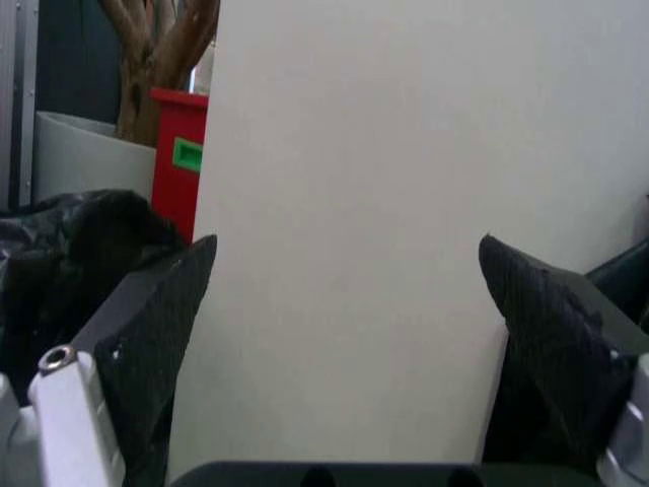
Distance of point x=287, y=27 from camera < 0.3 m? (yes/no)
No

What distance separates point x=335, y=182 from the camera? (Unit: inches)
About 17.6 in

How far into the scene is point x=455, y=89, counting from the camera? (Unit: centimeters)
About 41.8 cm

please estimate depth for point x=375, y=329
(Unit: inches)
About 18.0 in

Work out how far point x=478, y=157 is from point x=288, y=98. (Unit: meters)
About 0.257 m

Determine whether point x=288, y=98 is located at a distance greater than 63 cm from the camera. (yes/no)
No

